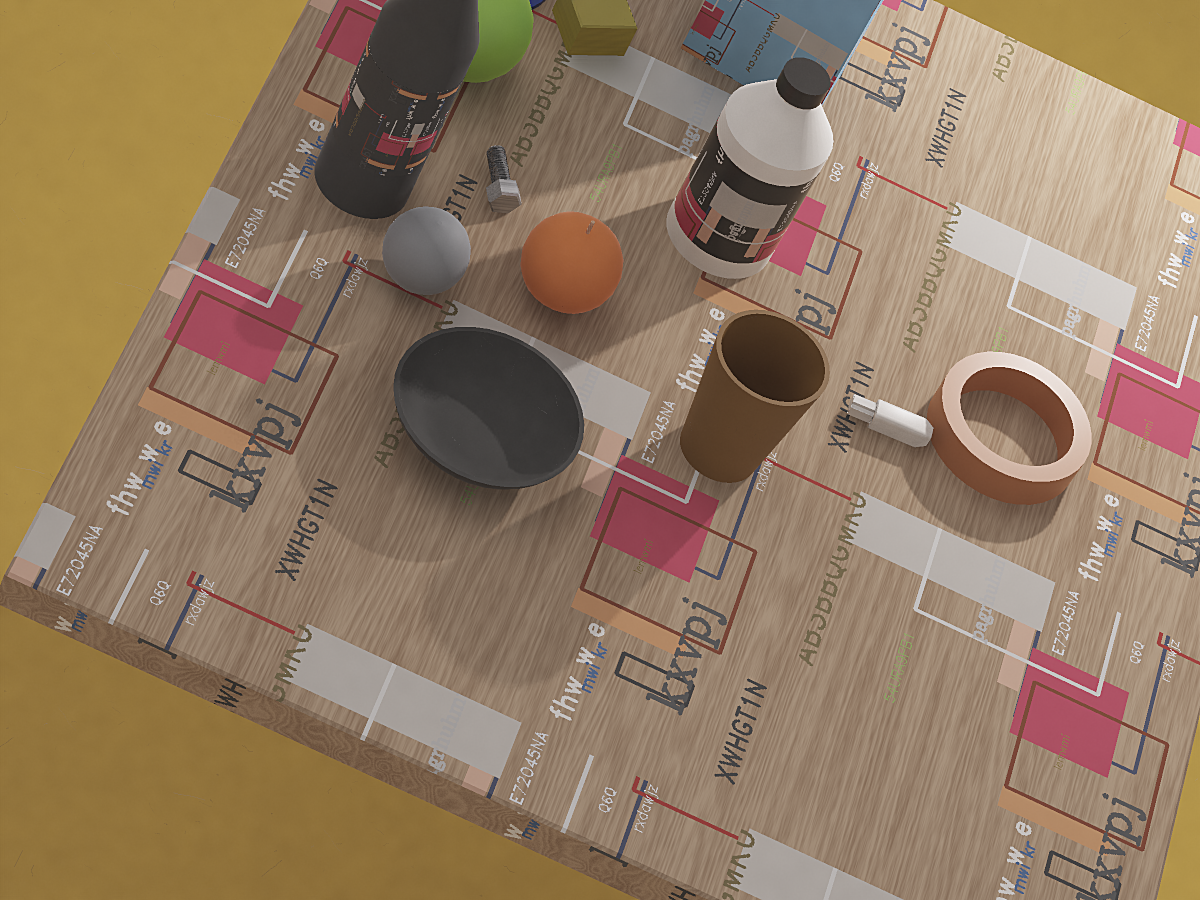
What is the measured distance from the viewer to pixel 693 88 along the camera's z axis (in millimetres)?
2555

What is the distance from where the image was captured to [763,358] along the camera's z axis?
2350 mm

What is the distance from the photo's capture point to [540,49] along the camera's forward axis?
8.297 feet

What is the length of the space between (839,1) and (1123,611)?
42.4cm

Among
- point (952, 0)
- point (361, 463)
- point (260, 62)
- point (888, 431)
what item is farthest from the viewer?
point (952, 0)

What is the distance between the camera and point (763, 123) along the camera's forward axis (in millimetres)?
2380

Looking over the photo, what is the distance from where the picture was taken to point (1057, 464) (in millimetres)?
2426

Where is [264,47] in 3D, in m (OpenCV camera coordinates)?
(-0.288, -0.345, 3.416)

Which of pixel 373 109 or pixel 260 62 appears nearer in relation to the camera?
pixel 373 109

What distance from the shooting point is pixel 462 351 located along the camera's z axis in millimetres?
2330

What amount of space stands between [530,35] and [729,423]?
0.31 m

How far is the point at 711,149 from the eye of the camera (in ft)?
7.91

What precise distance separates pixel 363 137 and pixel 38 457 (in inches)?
31.73

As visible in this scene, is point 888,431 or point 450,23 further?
point 888,431

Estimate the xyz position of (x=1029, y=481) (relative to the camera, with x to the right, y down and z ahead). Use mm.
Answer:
(260, 19, 2411)

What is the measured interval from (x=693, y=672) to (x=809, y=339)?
8.39 inches

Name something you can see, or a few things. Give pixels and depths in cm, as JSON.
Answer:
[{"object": "ball", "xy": [426, 250], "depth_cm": 232.8}, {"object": "plug", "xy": [892, 421], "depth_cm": 241.6}]

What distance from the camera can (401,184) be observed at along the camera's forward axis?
2373 millimetres
